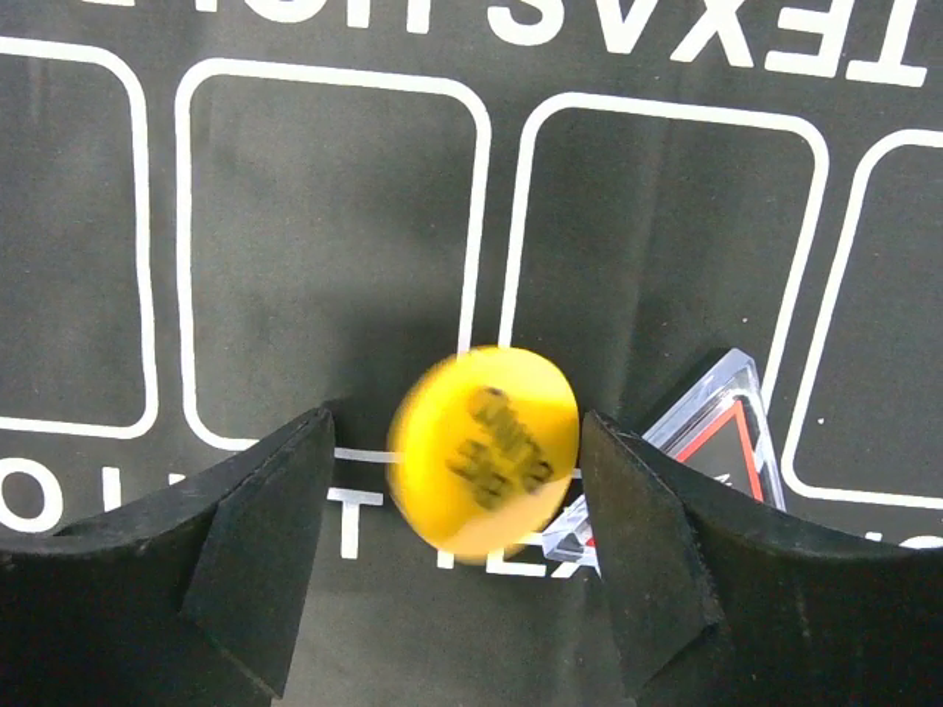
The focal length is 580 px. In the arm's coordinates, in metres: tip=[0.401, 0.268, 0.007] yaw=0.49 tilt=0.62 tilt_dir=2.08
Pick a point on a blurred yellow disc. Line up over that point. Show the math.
Blurred yellow disc: at (484, 454)
Where the gripper would land: (457, 424)
Offset right in the picture ≈ 0.007 m
Offset up in the picture ≈ -0.002 m
Picture right, in the arm's axes = (cos(yaw), sin(yaw)) = (cos(0.49), sin(0.49)) = (0.882, 0.471)
Picture up, in the arm's axes = (-sin(yaw), cos(yaw)) = (-0.471, 0.882)
Move = offset right × picture right + offset up × picture up = 0.007 × (0.882, 0.471) + (-0.002) × (-0.471, 0.882) = (0.007, 0.002) m
New position = tip + move = (0.401, 0.268) + (0.007, 0.002) = (0.408, 0.270) m
Length of the move = √(0.007² + 0.002²) = 0.007 m
Already lined up (within 0.02 m)? 0.007 < 0.02, so yes
